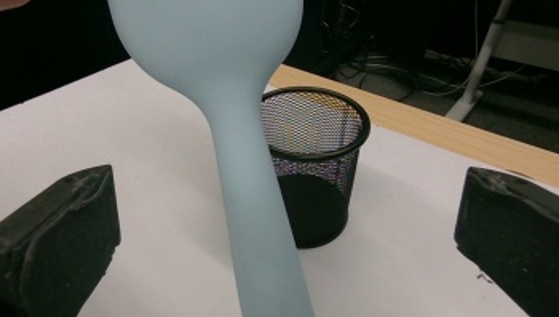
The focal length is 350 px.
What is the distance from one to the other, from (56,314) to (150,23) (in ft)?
0.29

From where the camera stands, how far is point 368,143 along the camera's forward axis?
1.263 ft

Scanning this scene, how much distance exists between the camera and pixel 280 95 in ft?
0.89

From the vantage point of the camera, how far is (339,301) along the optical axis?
0.811 ft

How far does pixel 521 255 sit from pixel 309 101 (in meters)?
0.22

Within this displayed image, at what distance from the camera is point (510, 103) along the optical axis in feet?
5.38

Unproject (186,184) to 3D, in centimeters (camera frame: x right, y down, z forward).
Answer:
(-9.1, 2.6, 33.4)

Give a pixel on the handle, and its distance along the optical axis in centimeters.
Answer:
[261, 228], 12.5 centimeters

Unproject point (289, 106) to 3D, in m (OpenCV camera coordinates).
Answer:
(0.008, -0.041, 0.278)

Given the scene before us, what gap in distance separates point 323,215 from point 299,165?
0.06m

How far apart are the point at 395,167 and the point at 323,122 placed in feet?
0.37

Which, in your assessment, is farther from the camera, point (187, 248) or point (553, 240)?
point (187, 248)

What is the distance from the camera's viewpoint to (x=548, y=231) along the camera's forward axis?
69 mm

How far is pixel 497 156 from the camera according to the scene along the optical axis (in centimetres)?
40.4

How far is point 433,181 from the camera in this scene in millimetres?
339

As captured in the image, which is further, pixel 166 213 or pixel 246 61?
pixel 166 213

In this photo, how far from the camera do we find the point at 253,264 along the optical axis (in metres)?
0.12

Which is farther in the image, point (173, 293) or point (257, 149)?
point (173, 293)

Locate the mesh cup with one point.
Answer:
[312, 162]
